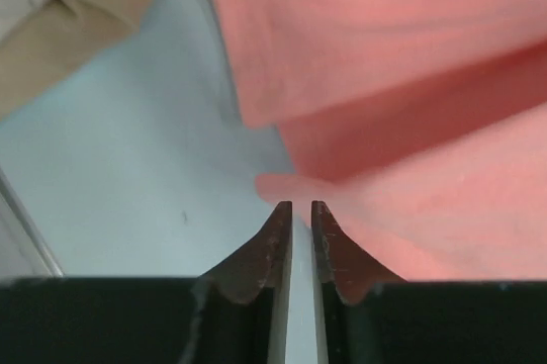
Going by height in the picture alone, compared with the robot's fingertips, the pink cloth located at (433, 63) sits higher.
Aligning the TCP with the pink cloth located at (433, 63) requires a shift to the right.
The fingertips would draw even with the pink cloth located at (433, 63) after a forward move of 73 mm.
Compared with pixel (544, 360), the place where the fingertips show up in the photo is higher.
